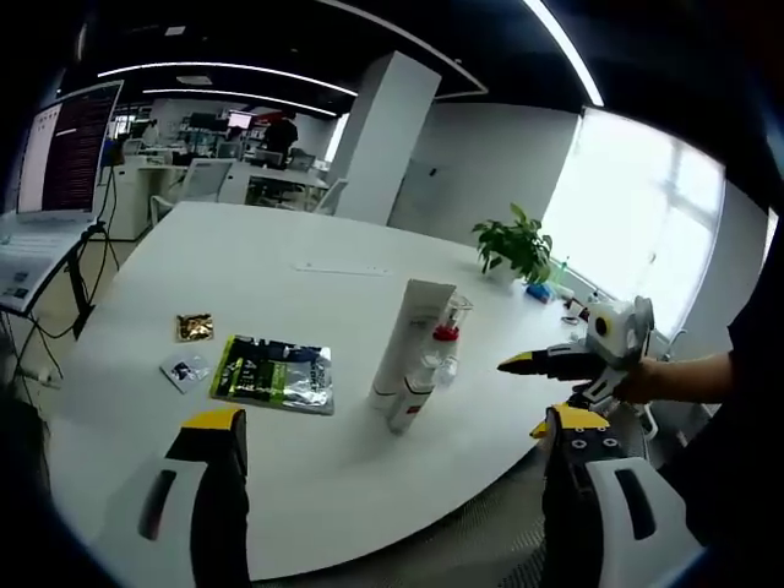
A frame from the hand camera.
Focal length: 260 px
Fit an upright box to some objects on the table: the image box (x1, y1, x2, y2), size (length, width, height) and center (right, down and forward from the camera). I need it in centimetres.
- small white bottle: [387, 354, 441, 434]; [3.2, 1.5, 12.1]; [1.9, 12.2, 27.7] cm

